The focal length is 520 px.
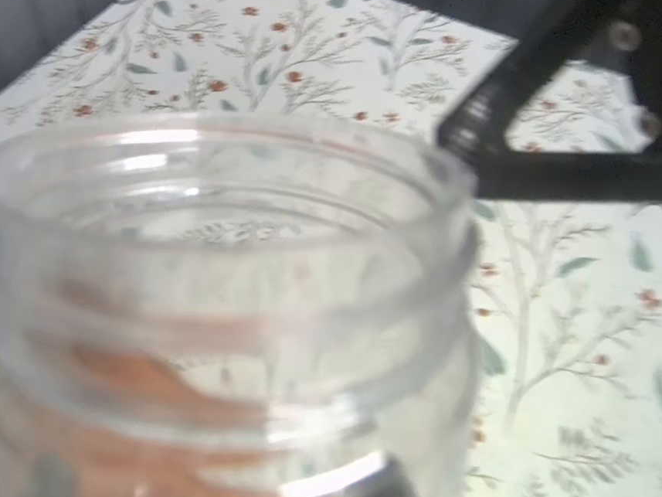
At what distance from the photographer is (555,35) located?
0.12 meters

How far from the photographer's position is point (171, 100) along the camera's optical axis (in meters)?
0.45

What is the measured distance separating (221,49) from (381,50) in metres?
0.16

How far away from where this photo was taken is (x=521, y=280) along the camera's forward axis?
1.350ft

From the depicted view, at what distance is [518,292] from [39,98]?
1.368 ft

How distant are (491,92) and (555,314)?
0.31 m

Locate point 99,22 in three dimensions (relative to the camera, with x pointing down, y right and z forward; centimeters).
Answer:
(-22.1, -24.1, 48.6)

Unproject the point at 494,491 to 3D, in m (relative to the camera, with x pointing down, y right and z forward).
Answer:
(0.122, 0.084, 0.336)

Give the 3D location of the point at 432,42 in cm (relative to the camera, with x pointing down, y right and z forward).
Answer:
(-19.4, 9.8, 53.8)

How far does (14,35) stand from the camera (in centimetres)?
41.4

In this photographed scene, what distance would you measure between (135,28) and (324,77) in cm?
20.2

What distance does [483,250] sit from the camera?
0.42 metres

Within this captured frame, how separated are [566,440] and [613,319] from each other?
9.3 cm

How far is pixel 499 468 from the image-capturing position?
0.34 meters

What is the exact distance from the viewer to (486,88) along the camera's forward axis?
120mm

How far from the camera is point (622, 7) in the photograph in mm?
125

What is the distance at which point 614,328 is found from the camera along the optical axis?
0.40m
